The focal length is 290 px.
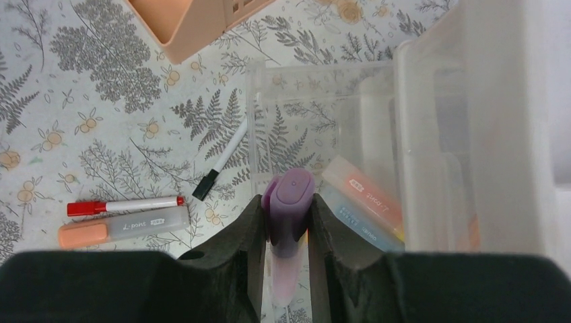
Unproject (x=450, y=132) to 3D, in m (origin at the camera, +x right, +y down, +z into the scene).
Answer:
(0.100, -0.020, 0.177)

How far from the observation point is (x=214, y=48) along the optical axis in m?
0.32

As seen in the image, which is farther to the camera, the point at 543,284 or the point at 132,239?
the point at 132,239

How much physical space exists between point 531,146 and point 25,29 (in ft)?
1.38

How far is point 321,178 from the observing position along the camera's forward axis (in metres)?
0.32

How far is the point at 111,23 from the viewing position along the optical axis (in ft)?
1.00

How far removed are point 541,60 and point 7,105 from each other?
410 mm

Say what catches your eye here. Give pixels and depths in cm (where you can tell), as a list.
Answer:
- clear drawer (324, 114)
- purple highlighter (289, 198): 12.0 cm

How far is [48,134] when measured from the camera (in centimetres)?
28.6

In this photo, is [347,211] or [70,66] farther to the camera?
[70,66]

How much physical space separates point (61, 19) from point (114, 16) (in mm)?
51

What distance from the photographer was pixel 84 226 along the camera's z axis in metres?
0.27

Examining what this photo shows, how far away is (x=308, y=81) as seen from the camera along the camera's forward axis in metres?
0.33

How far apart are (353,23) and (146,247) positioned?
336 mm

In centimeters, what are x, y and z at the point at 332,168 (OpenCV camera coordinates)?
(3.4, 0.3, 22.9)

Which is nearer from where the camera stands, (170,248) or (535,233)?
(535,233)

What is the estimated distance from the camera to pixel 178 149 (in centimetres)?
30.2

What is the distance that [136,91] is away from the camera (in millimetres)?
301
